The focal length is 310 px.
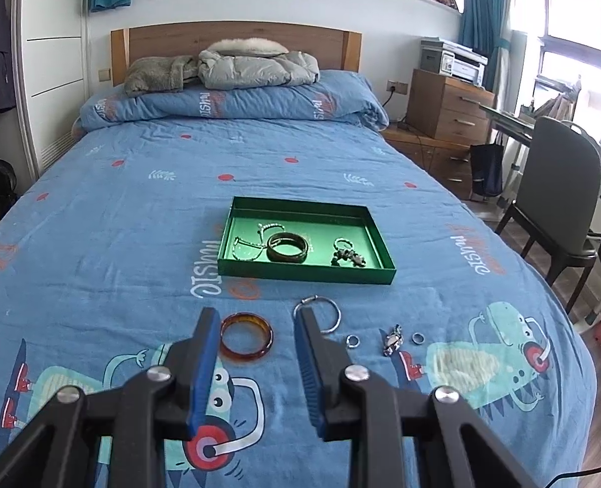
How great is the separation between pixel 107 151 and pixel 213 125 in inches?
19.06

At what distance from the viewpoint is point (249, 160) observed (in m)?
0.935

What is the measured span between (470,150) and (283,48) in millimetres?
1364

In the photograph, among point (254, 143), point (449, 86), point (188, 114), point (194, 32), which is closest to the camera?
point (254, 143)

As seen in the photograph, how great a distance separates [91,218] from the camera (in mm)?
575

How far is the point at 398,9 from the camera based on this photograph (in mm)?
1572

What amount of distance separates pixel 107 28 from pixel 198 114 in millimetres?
1039

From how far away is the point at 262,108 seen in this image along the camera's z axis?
133.2 centimetres

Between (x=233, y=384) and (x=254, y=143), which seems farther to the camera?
(x=254, y=143)

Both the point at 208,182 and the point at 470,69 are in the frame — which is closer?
the point at 208,182

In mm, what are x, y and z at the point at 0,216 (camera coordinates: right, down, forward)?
(-1422, -121, 928)

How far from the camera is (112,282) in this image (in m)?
0.438

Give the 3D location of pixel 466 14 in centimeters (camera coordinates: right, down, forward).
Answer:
(134.8, -169.1, 156.8)

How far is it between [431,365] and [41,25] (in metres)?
1.955

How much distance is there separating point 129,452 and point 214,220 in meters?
0.597

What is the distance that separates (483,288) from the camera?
1.783ft

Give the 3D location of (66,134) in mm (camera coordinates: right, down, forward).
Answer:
(-1333, -641, 1298)

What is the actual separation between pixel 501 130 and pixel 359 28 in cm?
109.9

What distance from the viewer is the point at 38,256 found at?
453 mm

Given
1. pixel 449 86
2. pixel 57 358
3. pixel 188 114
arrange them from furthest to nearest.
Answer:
pixel 449 86, pixel 188 114, pixel 57 358

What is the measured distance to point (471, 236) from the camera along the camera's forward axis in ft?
2.336

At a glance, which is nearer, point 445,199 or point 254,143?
point 445,199

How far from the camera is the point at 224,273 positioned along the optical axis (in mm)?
487
